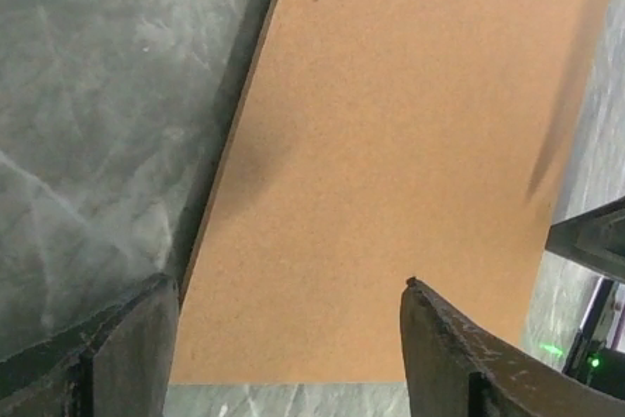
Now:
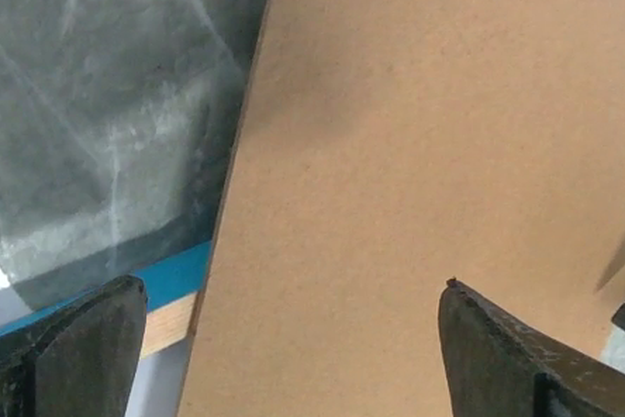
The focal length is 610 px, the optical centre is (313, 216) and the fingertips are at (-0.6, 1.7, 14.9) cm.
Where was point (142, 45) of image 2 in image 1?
out of view
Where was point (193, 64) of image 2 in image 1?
[0, 216]
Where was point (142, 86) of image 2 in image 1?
out of view
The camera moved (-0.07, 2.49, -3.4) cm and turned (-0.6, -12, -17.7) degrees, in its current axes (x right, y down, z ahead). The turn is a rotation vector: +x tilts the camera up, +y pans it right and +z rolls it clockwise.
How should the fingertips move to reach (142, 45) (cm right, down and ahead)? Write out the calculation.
In image 1: out of view, so can't triangulate
Depth ≈ 15.2 cm
Right of the camera = (x - centre x) · depth / focal length = (142 - 313) · 15.2 / 610 = -4.3 cm
Down from the camera = (y - centre y) · depth / focal length = (45 - 216) · 15.2 / 610 = -4.3 cm
From the fingertips = (right, down, depth) - fingertips = (-4.3, -4.3, 15.2) - (-0.6, 1.7, 14.9) = (-3.7, -6.0, 0.3) cm
Is that point where the fingertips would close? no
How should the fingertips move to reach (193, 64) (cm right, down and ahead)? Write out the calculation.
In image 1: (0, 216)
Lens distortion: small
Corrected for the turn = (0, 216) rotated by (0.6, 12, 17.7) degrees = (160, 141)
Shift in y = 141 - 64 = 77 px
Pixels from centre = 141 - 216 = -75 px
Depth = (focal length · move down - pixels from centre · move ahead) / shift = (610 · 2.49 - (-75) · (-3.4)) / 77 = (1518.9 - 255) / 77 = 1263.9 / 77 = 16.4 cm
Right of the camera = (x - centre x) · depth / focal length = (193 - 313) · 16.4 / 610 = -3.2 cm
Down from the camera = (y - centre y) · depth / focal length = (64 - 216) · 16.4 / 610 = -4.1 cm
From the fingertips = (right, down, depth) - fingertips = (-3.2, -4.1, 16.4) - (-0.6, 1.7, 14.9) = (-2.6, -5.8, 1.5) cm
Is that point where the fingertips would close? no
